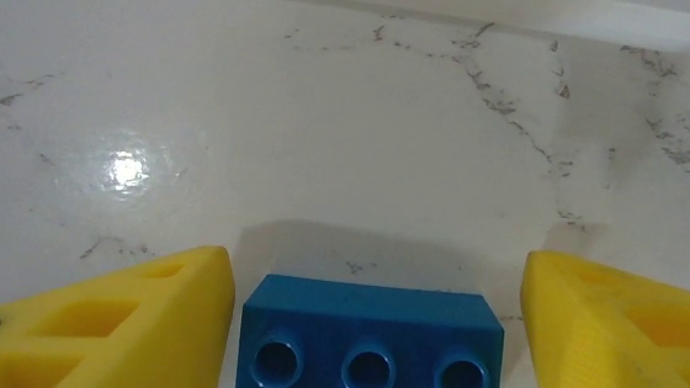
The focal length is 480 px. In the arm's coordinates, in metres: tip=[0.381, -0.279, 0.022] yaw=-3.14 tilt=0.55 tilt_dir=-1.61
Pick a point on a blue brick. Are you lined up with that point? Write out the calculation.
Blue brick: pixel (367, 354)
Where the gripper would land: (376, 260)
Gap right in the picture ≈ -0.002 m
Gap up in the picture ≈ -0.011 m
Picture right, in the arm's axes = (cos(yaw), sin(yaw)) = (cos(-3.14), sin(-3.14)) = (-1.000, -0.002)
Picture up, in the arm's axes = (-sin(yaw), cos(yaw)) = (0.002, -1.000)
Move = gap right * picture right + gap up * picture up = -0.002 * (-1.000, -0.002) + (-0.011) * (0.002, -1.000) = (0.002, 0.011) m
Goal = tip + move = (0.381, -0.279) + (0.002, 0.011) = (0.383, -0.268) m
Length of the move = sqrt(0.002^2 + 0.011^2) = 0.011 m
Lined up (within 0.02 m)? 0.011 < 0.02, so yes
